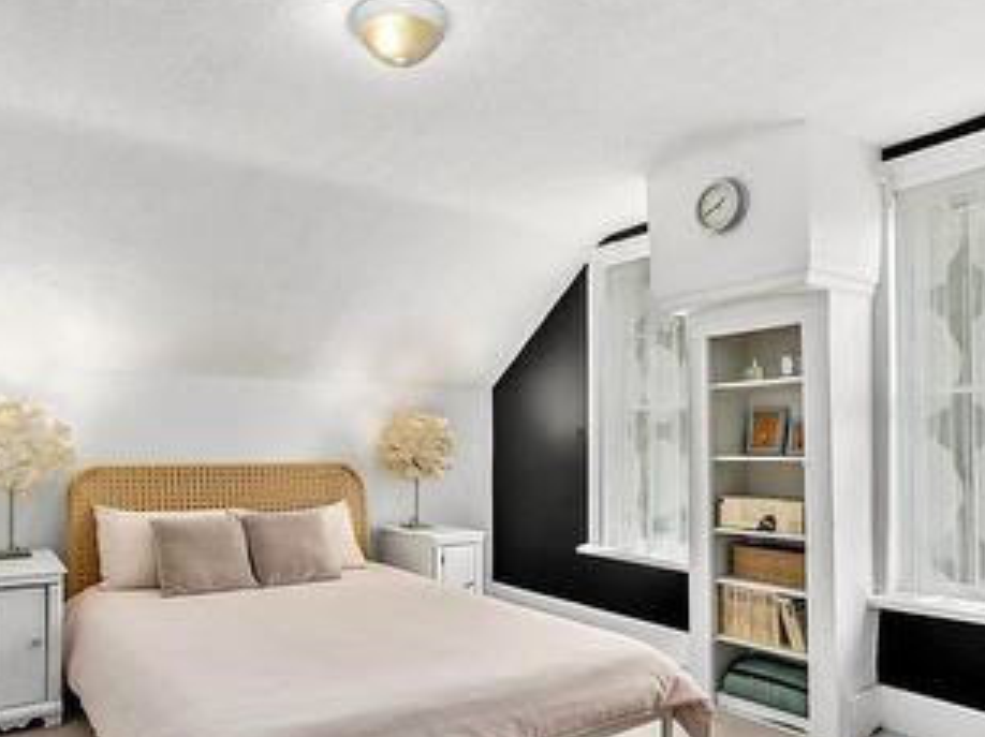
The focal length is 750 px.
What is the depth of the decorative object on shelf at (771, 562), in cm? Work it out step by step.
Opposite edges: (728, 561), (805, 570)
Physical span ≈ 36.4 cm
Apparent span = √((805 − 728)² + (570 − 561)²) = 78 px
Depth = focal length × physical span ÷ apparent span = 750 × 36.4 ÷ 78 = 350.0 cm
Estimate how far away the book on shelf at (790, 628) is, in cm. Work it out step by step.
Opposite edges: (791, 598), (793, 652)
Physical span ≈ 24.3 cm
Apparent span = √((793 − 791)² + (652 − 598)²) = 54 px
Depth = focal length × physical span ÷ apparent span = 750 × 24.3 ÷ 54 = 337.5 cm
